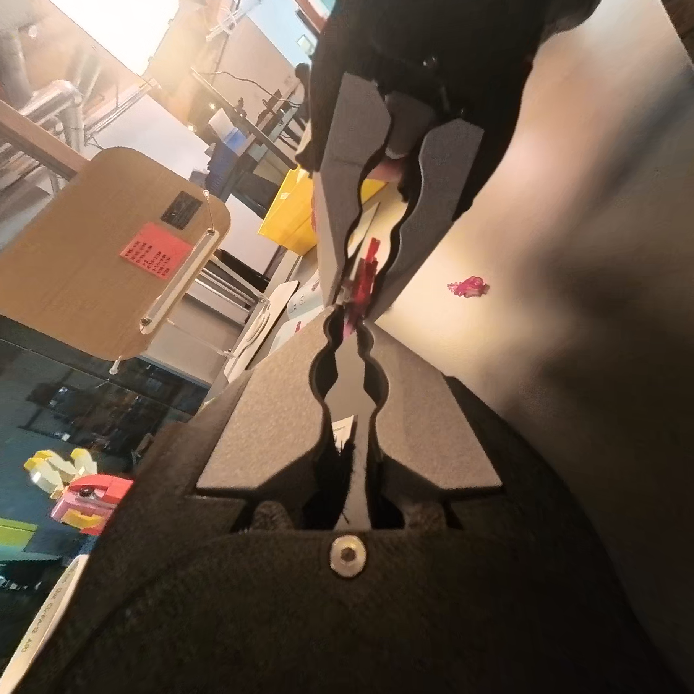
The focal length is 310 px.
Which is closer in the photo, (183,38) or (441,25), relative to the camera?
(441,25)

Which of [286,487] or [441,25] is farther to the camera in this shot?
[441,25]

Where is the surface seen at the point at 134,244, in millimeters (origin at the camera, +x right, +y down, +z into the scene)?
(-355, -172, 524)

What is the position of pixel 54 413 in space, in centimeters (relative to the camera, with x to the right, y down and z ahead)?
(-362.6, 82.5, 390.7)

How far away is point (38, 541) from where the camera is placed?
433.1cm

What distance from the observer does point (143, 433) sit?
403.7cm

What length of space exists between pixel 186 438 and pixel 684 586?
13.5 centimetres

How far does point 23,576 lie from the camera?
3.851 metres

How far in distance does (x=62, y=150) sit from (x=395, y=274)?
3.505 m

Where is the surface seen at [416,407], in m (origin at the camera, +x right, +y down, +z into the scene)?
(0.019, 0.017, 0.084)

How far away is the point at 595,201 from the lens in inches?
6.51

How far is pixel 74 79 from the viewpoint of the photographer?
313.2 cm

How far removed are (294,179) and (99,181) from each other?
37.1 cm

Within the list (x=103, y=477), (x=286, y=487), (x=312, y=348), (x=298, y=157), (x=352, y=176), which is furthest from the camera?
(x=103, y=477)

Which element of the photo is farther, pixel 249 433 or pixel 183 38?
pixel 183 38

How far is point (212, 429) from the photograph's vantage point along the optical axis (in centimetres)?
7.8

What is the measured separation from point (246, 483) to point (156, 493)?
1.8cm

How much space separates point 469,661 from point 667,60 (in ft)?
1.004

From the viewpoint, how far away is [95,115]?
381.8cm

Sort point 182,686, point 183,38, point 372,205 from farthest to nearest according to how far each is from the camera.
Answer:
1. point 183,38
2. point 372,205
3. point 182,686

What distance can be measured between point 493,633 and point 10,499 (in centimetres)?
603.2

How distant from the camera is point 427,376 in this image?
95mm

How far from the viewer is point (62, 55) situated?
3.088 metres
